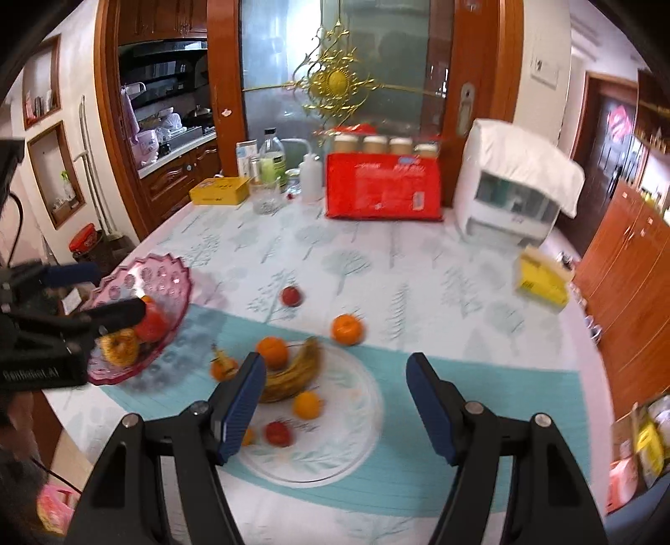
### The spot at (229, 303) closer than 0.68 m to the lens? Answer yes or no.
yes

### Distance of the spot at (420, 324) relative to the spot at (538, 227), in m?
about 0.401 m

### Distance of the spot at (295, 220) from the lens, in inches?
about 23.6 in

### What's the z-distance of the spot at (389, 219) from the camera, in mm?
about 610 mm

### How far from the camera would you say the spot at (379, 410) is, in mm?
about 297 mm

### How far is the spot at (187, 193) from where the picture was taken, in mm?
about 1458 mm

